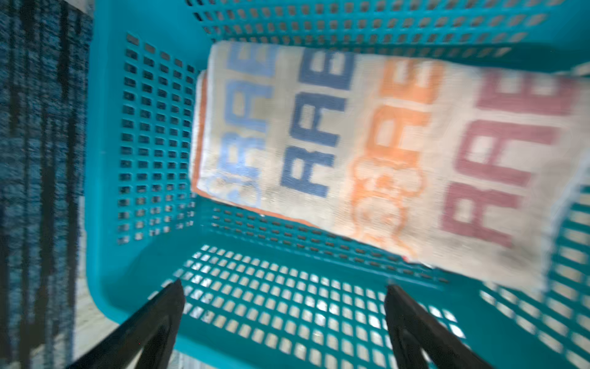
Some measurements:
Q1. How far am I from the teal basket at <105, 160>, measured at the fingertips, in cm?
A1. Around 16.9 centimeters, I'd say.

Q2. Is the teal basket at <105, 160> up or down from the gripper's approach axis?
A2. Move the gripper up.

